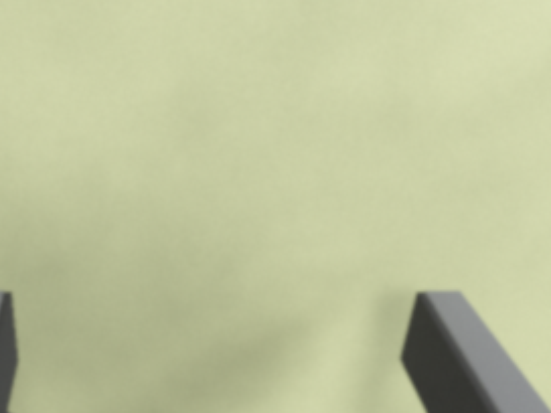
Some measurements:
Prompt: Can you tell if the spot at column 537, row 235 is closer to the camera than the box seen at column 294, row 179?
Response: no

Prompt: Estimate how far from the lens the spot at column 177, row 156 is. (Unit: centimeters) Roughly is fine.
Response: approximately 14 cm

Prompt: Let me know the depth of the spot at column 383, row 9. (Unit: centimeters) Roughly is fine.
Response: approximately 13 cm

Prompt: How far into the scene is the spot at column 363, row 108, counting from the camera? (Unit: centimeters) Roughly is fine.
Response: approximately 14 cm

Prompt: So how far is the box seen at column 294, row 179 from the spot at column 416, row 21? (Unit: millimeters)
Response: approximately 39 mm

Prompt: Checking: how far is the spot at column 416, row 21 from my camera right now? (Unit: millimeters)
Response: approximately 133 mm

